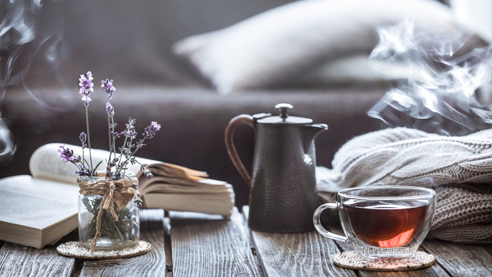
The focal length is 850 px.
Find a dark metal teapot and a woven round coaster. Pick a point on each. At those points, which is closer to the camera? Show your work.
Dark metal teapot: at (279, 170), depth ≈ 101.8 cm
Woven round coaster: at (383, 262), depth ≈ 85.5 cm
Depths: 85.5 < 101.8
Closer to the camera: woven round coaster
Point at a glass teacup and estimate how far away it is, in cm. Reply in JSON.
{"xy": [383, 219], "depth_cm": 84.5}
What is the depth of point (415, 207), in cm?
84.7
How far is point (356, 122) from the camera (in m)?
1.44
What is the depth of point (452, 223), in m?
0.94
